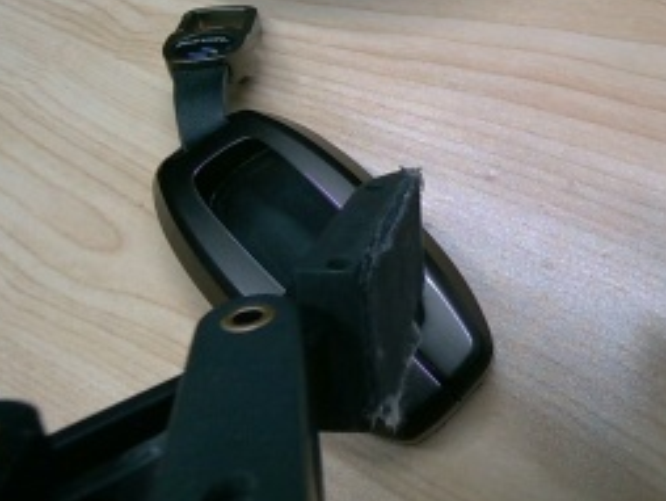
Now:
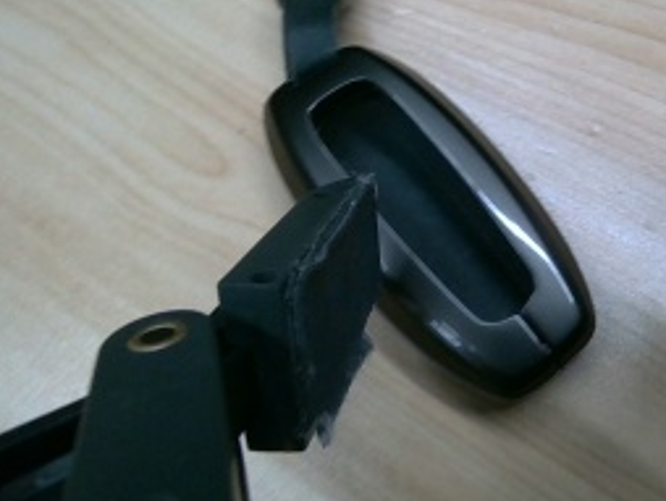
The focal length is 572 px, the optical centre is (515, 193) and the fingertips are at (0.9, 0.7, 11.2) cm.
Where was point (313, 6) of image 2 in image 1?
[203, 78]
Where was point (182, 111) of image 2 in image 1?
[83, 191]
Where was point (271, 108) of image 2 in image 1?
[159, 176]
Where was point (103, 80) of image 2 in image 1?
[9, 167]
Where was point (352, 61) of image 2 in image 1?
[241, 123]
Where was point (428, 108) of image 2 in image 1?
[318, 162]
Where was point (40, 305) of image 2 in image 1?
out of view
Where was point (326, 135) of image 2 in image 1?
[219, 198]
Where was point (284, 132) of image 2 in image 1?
[169, 197]
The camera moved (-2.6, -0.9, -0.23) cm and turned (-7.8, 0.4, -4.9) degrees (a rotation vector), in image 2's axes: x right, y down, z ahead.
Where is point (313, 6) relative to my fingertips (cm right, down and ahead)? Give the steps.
In image 1: (203, 78)
Lens distortion: small
Corrected for the turn = (203, 78) rotated by (7.8, -0.4, 4.9) degrees = (200, -35)
Shift in x = 200 - 313 = -113 px
Pixels from centre = 200 - 515 = -315 px
Depth = (focal length × move right - pixels from centre × move ahead) / shift = (572 × (-2.6) - (-315) × (-0.23)) / (-113) = (-1487.2 - 72.45) / (-113) = -1559.65 / (-113) = 13.8 cm
Right of the camera = (x - centre x) × depth / focal length = (313 - 515) × 13.8 / 572 = -4.9 cm
Down from the camera = (y - centre y) × depth / focal length = (6 - 193) × 13.8 / 572 = -4.5 cm
From the fingertips = (right, down, depth) - fingertips = (-4.9, -4.5, 13.8) - (0.9, 0.7, 11.2) = (-5.8, -5.2, 2.6) cm
Between the fingers? no
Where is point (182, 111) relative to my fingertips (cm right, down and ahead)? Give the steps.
In image 1: (83, 191)
Lens distortion: small
Corrected for the turn = (83, 191) rotated by (7.8, -0.4, 4.9) degrees = (76, 74)
Shift in x = 76 - 182 = -106 px
Pixels from centre = 76 - 515 = -439 px
Depth = (focal length × move right - pixels from centre × move ahead) / shift = (572 × (-2.6) - (-439) × (-0.23)) / (-106) = (-1487.2 - 100.97) / (-106) = -1588.17 / (-106) = 15.0 cm
Right of the camera = (x - centre x) × depth / focal length = (182 - 515) × 15.0 / 572 = -8.7 cm
Down from the camera = (y - centre y) × depth / focal length = (111 - 193) × 15.0 / 572 = -2.2 cm
From the fingertips = (right, down, depth) - fingertips = (-8.7, -2.2, 15.0) - (0.9, 0.7, 11.2) = (-9.6, -2.9, 3.8) cm
Between the fingers? no
